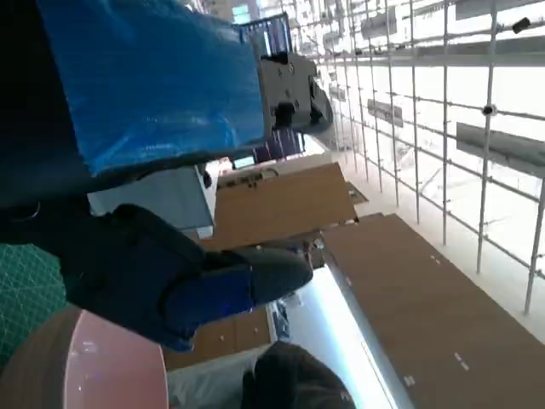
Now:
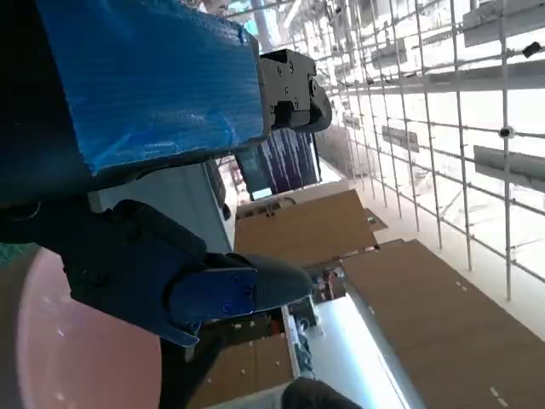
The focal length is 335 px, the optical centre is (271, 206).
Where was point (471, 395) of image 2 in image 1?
[437, 360]
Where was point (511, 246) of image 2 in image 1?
[484, 222]
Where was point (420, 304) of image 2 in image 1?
[395, 276]
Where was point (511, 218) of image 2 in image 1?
[486, 195]
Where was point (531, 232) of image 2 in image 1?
[505, 209]
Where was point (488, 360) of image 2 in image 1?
[455, 329]
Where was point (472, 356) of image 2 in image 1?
[440, 325]
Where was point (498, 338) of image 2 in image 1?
[465, 308]
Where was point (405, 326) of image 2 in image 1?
[380, 296]
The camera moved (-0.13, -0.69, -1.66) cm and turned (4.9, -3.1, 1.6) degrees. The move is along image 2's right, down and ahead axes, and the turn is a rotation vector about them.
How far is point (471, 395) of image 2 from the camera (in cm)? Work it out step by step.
Match in image 1: (437, 360)
Lens distortion: small
Without the rotation = (437, 360) rotated by (-4.9, 3.1, -1.6) degrees = (473, 396)
Parallax in x = 473 - 471 = 2 px, too small to triangulate
Depth ≈ 177.9 cm
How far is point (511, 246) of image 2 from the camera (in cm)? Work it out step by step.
Match in image 1: (484, 222)
Lens distortion: small
Without the rotation = (484, 222) rotated by (-4.9, 3.1, -1.6) degrees = (513, 246)
Parallax in x = 513 - 511 = 2 px, too small to triangulate
Depth ≈ 278.1 cm
